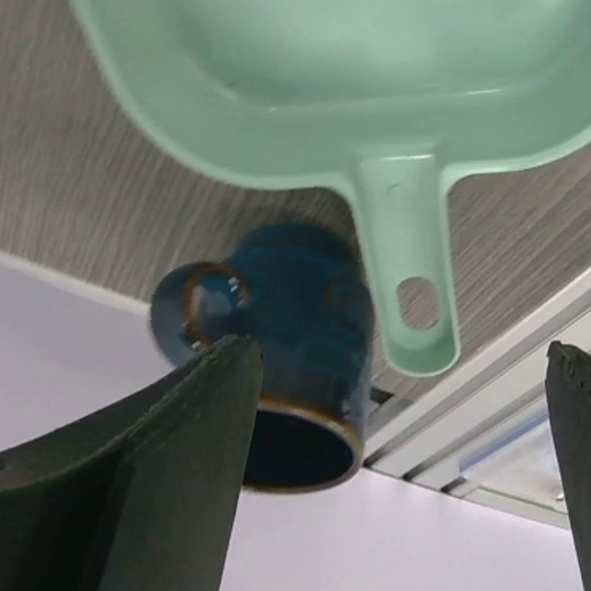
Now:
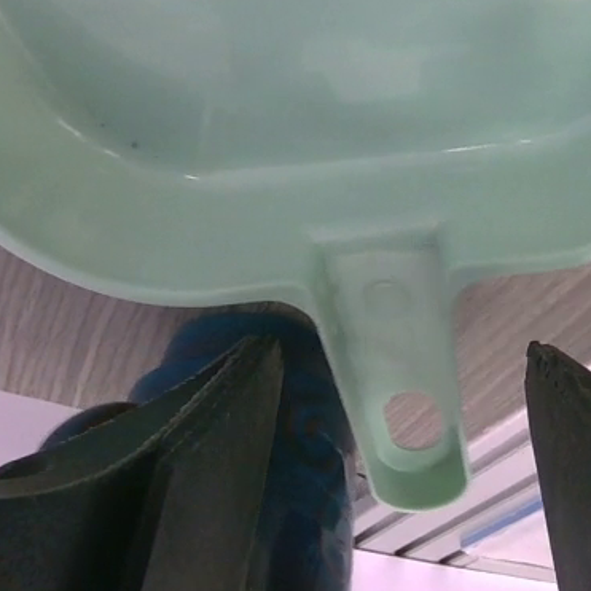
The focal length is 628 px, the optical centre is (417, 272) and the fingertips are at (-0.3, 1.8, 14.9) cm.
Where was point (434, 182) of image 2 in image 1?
[437, 115]
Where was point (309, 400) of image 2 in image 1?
[343, 280]
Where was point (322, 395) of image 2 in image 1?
[351, 278]
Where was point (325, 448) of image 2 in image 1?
[353, 318]
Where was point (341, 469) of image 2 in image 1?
[362, 335]
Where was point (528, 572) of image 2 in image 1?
[522, 509]
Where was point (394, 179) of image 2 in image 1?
[410, 113]
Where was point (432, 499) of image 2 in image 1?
[430, 369]
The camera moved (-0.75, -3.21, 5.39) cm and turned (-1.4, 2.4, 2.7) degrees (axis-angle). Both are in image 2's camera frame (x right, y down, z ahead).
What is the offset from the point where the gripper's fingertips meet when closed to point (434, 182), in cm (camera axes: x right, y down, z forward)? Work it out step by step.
In image 1: (437, 115)
Lens distortion: small
Corrected for the turn = (437, 115) rotated by (1.4, -2.4, -2.7) degrees = (403, 98)
Parallax in y = 98 - 182 = -84 px
Pixels from centre = 98 - 272 = -174 px
Depth = (focal length * move down - pixels from centre * move ahead) / parallax = (628 * (-3.21) - (-174) * 5.39) / (-84) = (-2015.88 - (-937.86)) / (-84) = -1078.02 / (-84) = 12.8 cm
Right of the camera = (x - centre x) * depth / focal length = (434 - 417) * 12.8 / 628 = 0.3 cm
Down from the camera = (y - centre y) * depth / focal length = (182 - 272) * 12.8 / 628 = -1.8 cm
From the fingertips = (right, down, depth) - fingertips = (0.3, -1.8, 12.8) - (-0.3, 1.8, 14.9) = (0.6, -3.6, -2.1) cm
Between the fingers? no
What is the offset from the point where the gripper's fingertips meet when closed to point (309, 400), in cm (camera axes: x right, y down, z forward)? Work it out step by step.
In image 1: (343, 280)
Lens distortion: small
Corrected for the turn = (343, 280) rotated by (1.4, -2.4, -2.7) degrees = (316, 269)
Parallax in y = 269 - 400 = -131 px
Pixels from centre = 269 - 272 = -3 px
Depth = (focal length * move down - pixels from centre * move ahead) / parallax = (628 * (-3.21) - (-3) * 5.39) / (-131) = (-2015.88 - (-16.17)) / (-131) = -1999.71 / (-131) = 15.3 cm
Right of the camera = (x - centre x) * depth / focal length = (309 - 417) * 15.3 / 628 = -2.6 cm
Down from the camera = (y - centre y) * depth / focal length = (400 - 272) * 15.3 / 628 = 3.1 cm
From the fingertips = (right, down, depth) - fingertips = (-2.6, 3.1, 15.3) - (-0.3, 1.8, 14.9) = (-2.3, 1.3, 0.4) cm
Between the fingers? maybe
